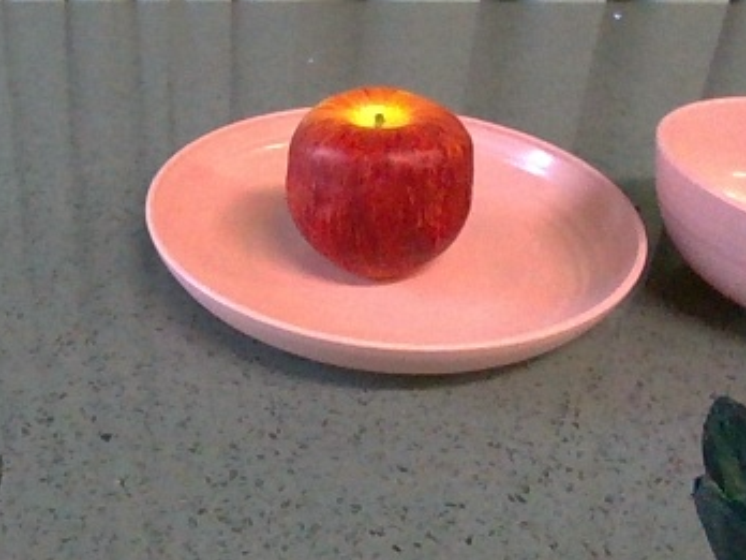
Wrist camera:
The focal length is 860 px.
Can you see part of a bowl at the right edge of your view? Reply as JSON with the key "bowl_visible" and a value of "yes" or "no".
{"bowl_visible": "yes"}
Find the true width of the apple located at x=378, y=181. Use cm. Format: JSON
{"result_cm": 6.9}
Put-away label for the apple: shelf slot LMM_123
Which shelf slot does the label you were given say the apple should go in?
Shelf slot LMM_123
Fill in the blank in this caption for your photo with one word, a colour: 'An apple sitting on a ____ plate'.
Pink
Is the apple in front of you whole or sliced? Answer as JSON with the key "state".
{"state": "whole"}
